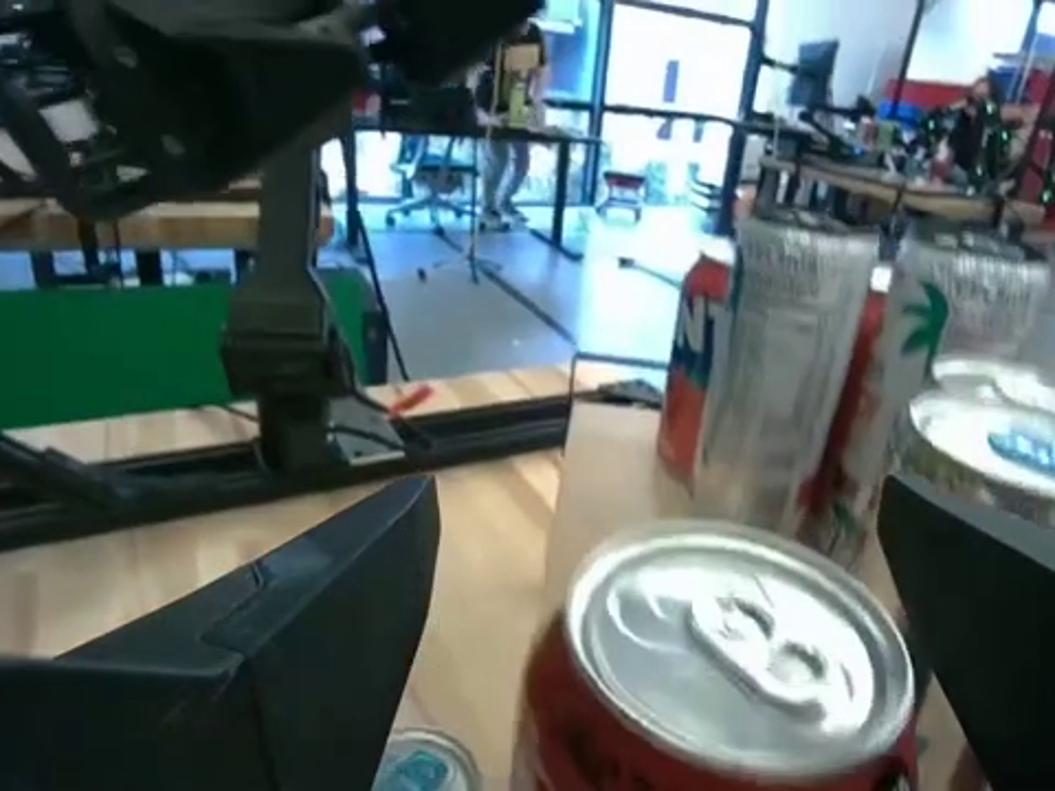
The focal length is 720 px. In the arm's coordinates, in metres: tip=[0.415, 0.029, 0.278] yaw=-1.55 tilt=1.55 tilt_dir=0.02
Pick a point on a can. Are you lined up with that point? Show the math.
Can: at (737, 638)
Going straight down, the gripper lands at: (665, 618)
Error right in the picture ≈ 0.011 m
Error up in the picture ≈ -0.003 m
Picture right, in the arm's axes = (cos(yaw), sin(yaw)) = (cos(-1.55), sin(-1.55)) = (0.021, -1.000)
Picture up, in the arm's axes = (-sin(yaw), cos(yaw)) = (1.000, 0.021)
Move = error right × picture right + error up × picture up = 0.011 × (0.021, -1.000) + (-0.003) × (1.000, 0.021) = (-0.003, -0.011) m
New position = tip + move = (0.415, 0.029) + (-0.003, -0.011) = (0.412, 0.018) m
Length of the move = √((-0.003)² + (-0.011)²) = 0.011 m
Lined up (within 0.02 m)? 0.011 < 0.02, so yes
